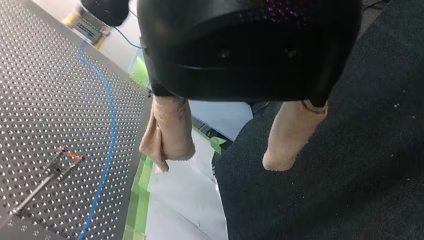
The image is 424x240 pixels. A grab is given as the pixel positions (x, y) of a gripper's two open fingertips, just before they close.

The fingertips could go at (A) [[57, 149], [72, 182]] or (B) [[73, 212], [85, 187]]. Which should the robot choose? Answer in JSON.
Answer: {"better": "A", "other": "misses"}

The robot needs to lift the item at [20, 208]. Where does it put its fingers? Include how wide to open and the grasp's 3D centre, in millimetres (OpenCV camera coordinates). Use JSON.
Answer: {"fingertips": [[44, 147], [76, 185]], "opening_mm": 72, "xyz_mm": [-222, 53, 437]}

